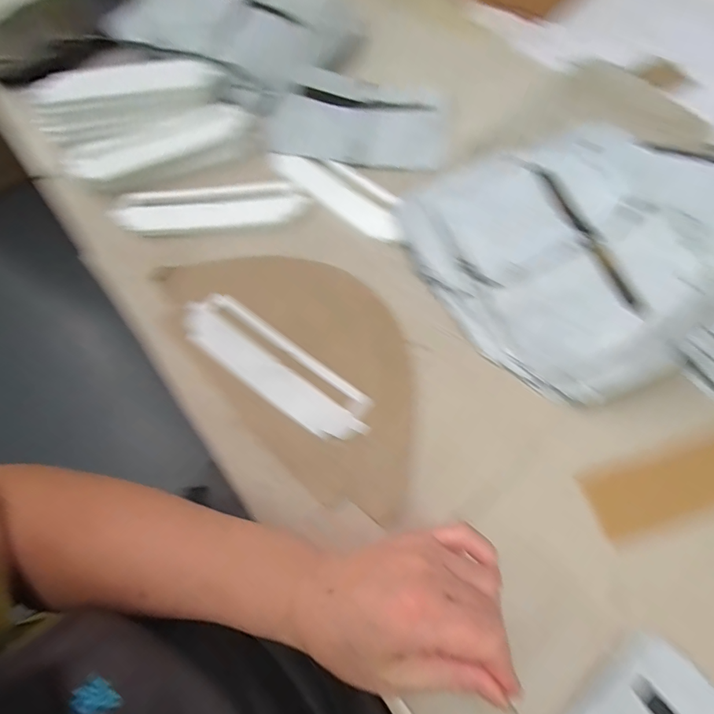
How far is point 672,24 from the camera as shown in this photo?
0.519 metres

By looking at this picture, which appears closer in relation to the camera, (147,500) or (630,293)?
(147,500)

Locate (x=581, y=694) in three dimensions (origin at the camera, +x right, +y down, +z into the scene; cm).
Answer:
(14.6, 21.9, 28.2)

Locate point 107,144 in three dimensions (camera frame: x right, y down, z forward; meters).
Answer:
(-0.281, -0.240, 0.479)

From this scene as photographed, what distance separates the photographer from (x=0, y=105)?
20.38 inches

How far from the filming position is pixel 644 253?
330 millimetres

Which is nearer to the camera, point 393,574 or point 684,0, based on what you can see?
point 393,574

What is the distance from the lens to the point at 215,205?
45.0cm

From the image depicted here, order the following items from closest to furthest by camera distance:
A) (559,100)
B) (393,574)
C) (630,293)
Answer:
1. (393,574)
2. (630,293)
3. (559,100)

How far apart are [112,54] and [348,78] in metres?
0.335

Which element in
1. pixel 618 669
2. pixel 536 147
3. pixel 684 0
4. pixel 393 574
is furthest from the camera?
pixel 684 0

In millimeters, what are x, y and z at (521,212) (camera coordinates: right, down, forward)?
(145, -128, 374)

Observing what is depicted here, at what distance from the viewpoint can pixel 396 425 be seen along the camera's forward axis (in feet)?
1.156

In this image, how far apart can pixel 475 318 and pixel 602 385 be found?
0.111 meters

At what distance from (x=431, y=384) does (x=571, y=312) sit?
0.125m

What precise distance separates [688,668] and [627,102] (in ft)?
1.647

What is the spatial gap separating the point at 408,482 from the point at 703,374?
257mm

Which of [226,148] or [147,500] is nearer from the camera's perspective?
[147,500]

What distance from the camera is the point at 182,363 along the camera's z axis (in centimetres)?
39.0

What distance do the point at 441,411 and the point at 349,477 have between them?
0.091 metres

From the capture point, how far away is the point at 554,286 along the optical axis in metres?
0.350

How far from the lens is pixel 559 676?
28.8 centimetres

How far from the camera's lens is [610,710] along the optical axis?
0.911ft
